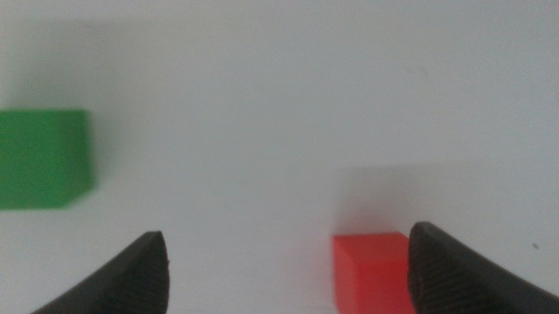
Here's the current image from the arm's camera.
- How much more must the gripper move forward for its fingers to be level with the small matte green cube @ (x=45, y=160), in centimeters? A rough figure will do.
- 9 centimeters forward.
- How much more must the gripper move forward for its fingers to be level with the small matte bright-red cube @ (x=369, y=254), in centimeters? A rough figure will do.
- 10 centimeters forward.
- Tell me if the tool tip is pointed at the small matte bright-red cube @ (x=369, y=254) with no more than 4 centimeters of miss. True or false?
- false
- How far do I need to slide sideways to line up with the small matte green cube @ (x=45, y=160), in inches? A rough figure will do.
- Roughly 5 inches left for the small matte green cube @ (x=45, y=160).
